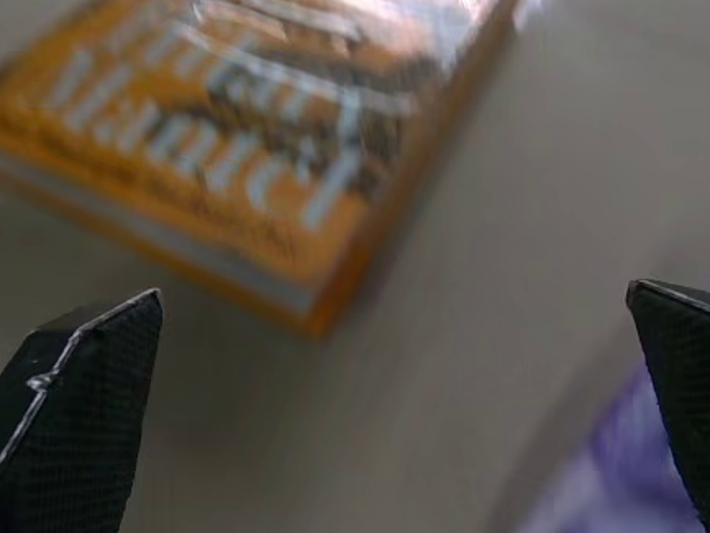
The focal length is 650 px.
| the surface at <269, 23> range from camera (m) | 0.243 |
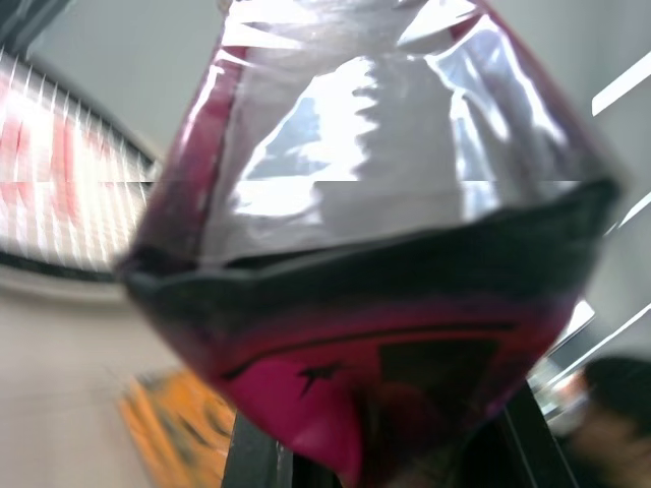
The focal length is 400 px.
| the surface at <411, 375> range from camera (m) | 0.060 |
